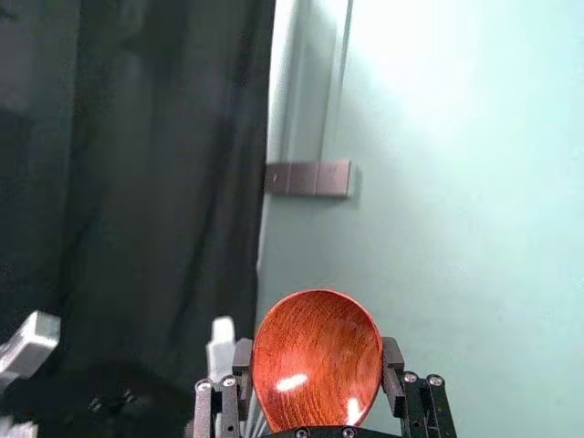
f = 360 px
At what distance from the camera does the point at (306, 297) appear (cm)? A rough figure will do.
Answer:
17 centimeters, roughly.
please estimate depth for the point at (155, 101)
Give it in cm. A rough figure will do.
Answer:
Approximately 83 centimeters.
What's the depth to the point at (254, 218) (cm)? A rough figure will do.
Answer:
99 centimeters or so.
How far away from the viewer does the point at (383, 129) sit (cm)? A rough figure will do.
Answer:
84 centimeters from the camera.
